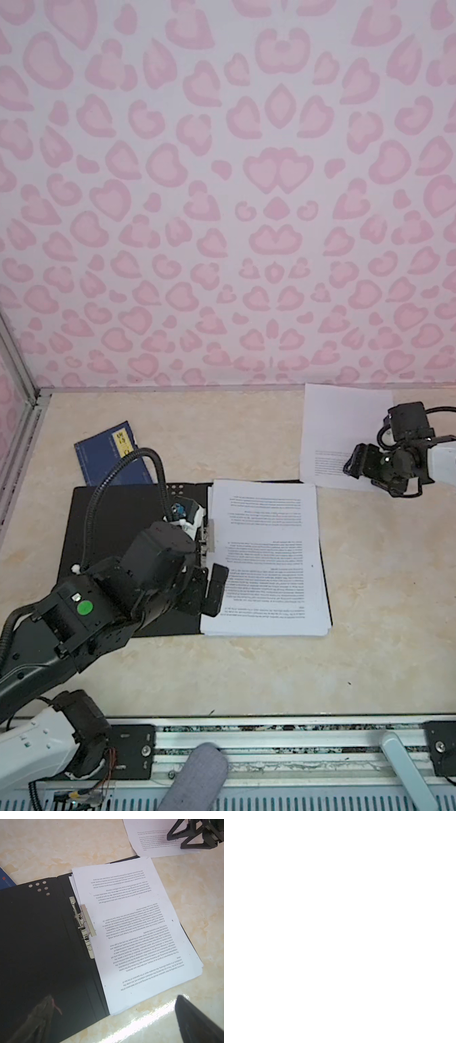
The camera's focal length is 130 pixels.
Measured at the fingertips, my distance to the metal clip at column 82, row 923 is 8.1 inches.
